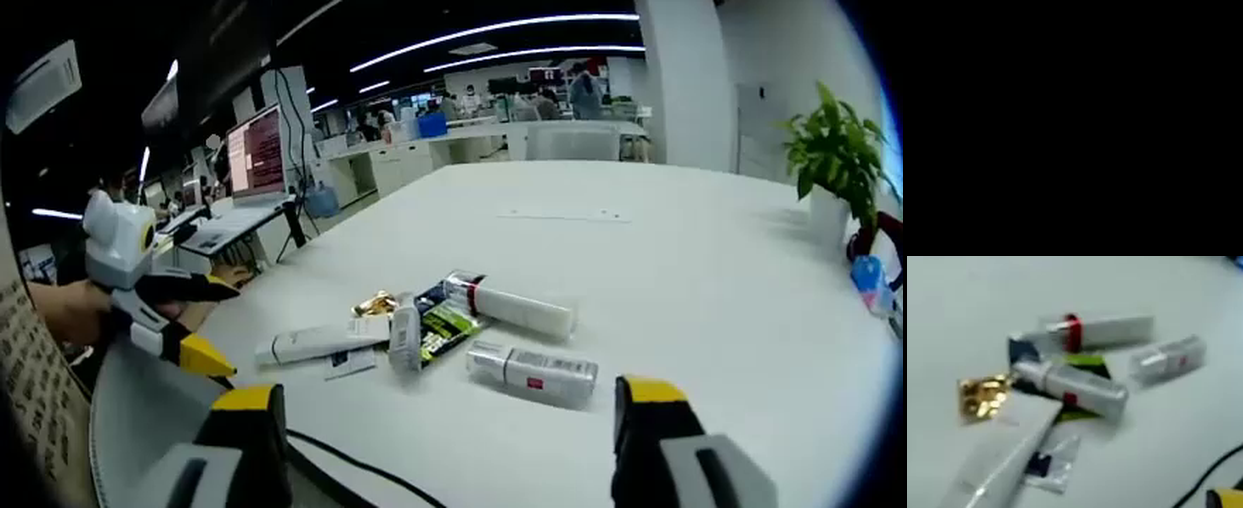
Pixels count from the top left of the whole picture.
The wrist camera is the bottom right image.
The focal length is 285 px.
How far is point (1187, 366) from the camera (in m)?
0.340
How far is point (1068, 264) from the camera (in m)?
0.634
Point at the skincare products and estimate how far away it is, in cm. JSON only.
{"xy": [1069, 373], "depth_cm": 28.9}
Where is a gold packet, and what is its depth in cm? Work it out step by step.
Position in the image: (982, 395)
Edges: (959, 402), (1009, 394)
Size in pixels = √((1009 - 959)² + (402 - 394)²) = 51 px
Physical size ≈ 5.6 cm
Distance = focal length · physical size / size in pixels = 285 · 5.6 / 51 = 31.3 cm
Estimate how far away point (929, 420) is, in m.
0.286
